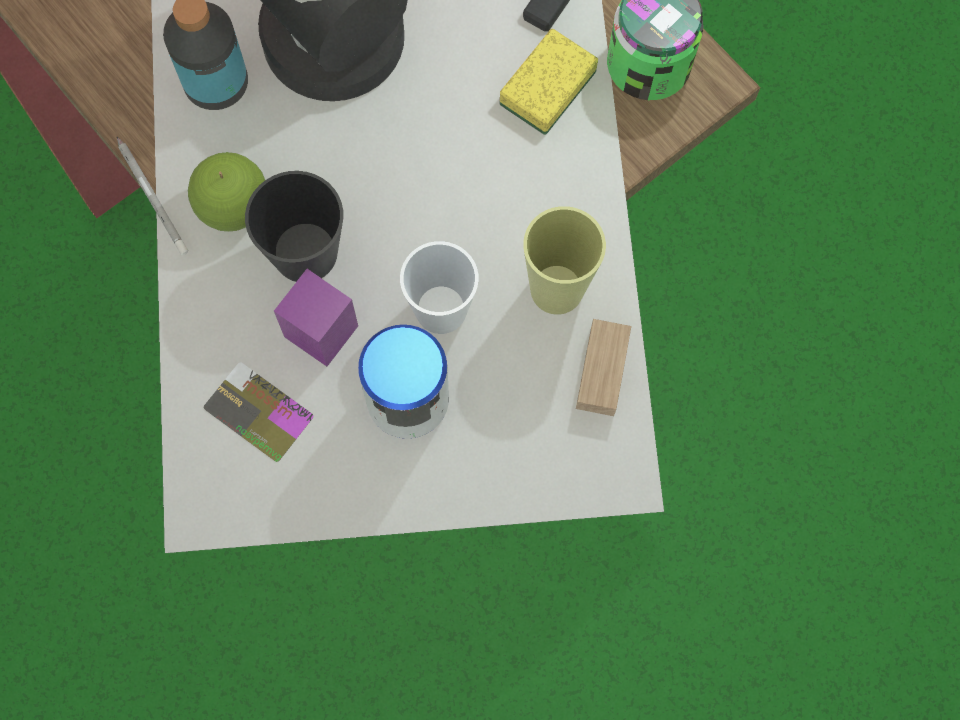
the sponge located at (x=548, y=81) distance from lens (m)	1.38
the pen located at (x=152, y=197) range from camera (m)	1.36
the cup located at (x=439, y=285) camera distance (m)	1.34
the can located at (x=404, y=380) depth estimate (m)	1.21
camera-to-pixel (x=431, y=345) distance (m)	1.22
